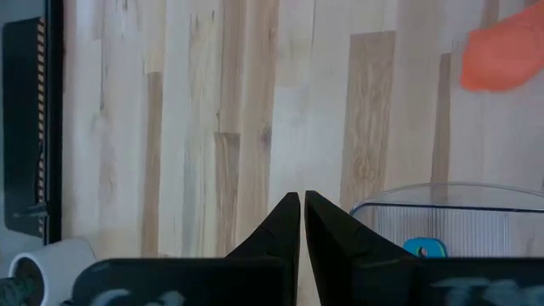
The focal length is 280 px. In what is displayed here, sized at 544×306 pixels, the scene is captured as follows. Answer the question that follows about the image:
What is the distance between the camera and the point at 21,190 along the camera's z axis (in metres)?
0.501

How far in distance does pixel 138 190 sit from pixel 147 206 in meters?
0.028

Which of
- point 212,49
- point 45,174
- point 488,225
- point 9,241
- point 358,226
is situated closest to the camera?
point 358,226

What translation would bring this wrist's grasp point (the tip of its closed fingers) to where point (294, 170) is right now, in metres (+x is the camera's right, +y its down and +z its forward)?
(0.014, -0.002, 0.223)

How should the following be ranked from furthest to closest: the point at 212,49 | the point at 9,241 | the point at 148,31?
the point at 9,241 → the point at 148,31 → the point at 212,49

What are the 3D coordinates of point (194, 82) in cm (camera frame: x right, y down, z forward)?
(-11.2, -10.3, 38.1)

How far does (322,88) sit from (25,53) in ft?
1.746

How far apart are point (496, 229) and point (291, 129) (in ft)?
0.753

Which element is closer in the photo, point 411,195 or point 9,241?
point 411,195

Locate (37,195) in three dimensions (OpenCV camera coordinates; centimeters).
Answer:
(-42.7, 7.2, 49.0)

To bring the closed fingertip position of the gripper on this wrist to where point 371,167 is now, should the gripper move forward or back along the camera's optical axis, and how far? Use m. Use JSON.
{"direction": "forward", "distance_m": 0.192}

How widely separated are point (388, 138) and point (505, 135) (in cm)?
10.2

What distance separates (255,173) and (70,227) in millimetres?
384

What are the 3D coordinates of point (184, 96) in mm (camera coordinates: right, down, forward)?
(-127, -84, 388)

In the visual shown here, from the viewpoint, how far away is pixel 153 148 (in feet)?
1.353

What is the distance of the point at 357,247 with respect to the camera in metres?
0.062

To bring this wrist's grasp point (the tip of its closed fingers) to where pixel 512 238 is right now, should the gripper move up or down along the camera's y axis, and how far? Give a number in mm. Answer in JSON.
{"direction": "down", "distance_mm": 59}

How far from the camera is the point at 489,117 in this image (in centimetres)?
26.0

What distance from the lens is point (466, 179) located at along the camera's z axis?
26.9 cm

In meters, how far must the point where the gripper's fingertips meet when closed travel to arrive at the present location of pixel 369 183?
0.215

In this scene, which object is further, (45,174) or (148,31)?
(45,174)

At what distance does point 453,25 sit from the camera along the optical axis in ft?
0.879

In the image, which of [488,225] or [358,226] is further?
[488,225]

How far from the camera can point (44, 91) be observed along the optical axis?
470mm

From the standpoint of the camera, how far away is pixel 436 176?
0.913 ft

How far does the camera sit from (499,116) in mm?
257
